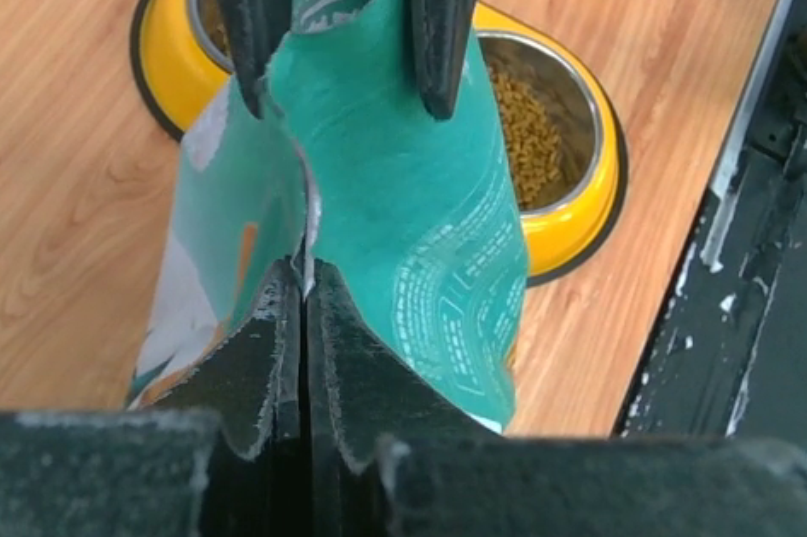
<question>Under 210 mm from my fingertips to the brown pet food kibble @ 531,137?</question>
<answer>no</answer>
